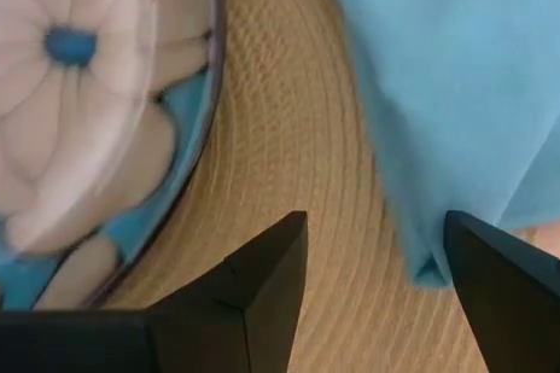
1. How far do the fingertips need to slide left or right to match up with the cloth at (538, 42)? (Unit: cm)
6cm to the right
2. How far do the fingertips need to slide left or right to match up with the plate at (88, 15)? (Unit: cm)
9cm to the left
3. In the picture from the camera on the wrist, what's the up/down difference between the cloth and the gripper's direction line? (Unit: cm)
5cm up
